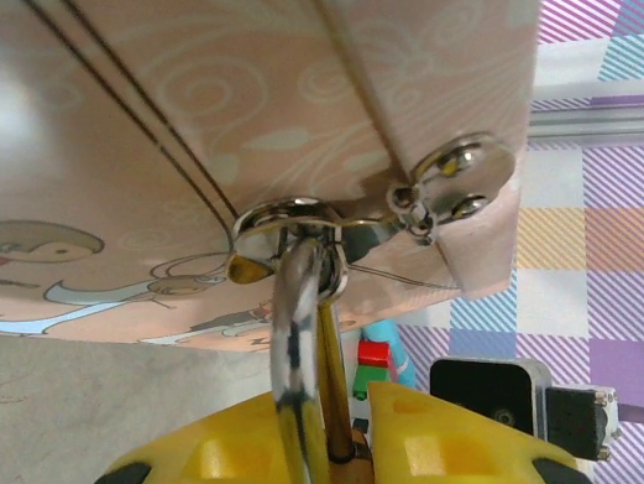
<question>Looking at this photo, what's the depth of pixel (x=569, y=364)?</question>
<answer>61.9 cm</answer>
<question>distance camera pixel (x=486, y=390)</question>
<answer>18.4 cm</answer>
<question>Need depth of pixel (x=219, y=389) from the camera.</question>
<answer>26.1 cm</answer>
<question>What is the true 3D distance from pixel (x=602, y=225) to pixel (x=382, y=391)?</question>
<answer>67.2 cm</answer>
